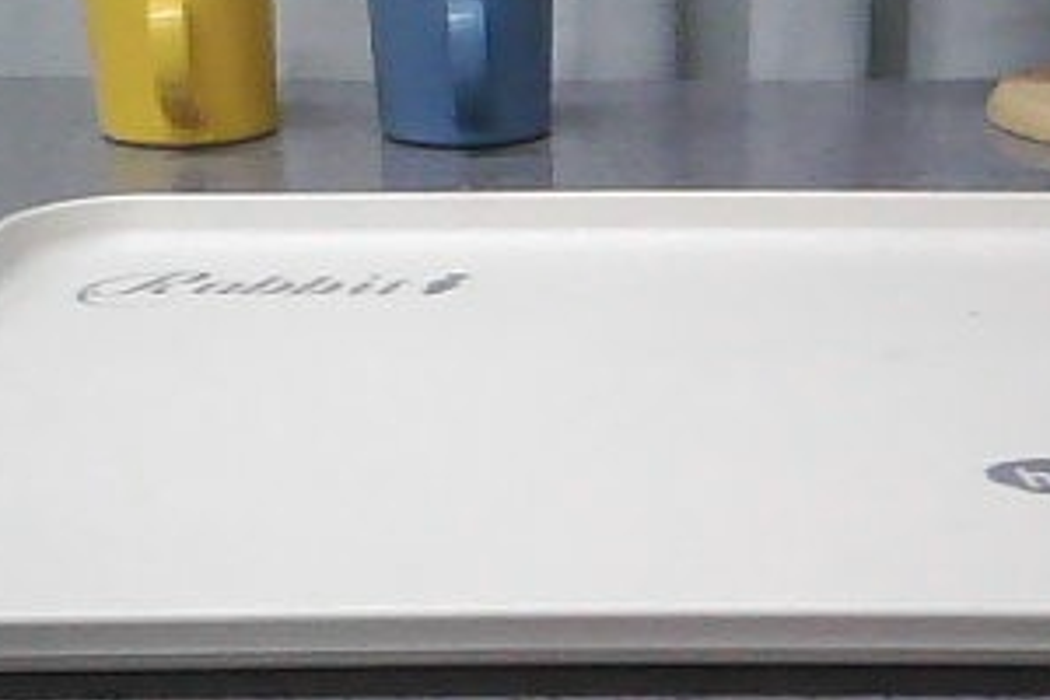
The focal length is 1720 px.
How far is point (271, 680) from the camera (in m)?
0.27
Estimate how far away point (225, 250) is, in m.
0.50
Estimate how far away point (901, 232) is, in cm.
50.2
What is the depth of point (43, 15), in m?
0.76
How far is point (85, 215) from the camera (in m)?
0.50
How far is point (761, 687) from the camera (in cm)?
27.3
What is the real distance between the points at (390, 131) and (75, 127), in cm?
22.1
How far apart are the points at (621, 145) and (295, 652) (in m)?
0.56
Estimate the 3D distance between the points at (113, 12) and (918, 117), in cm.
36.6
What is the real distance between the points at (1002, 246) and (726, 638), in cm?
27.2
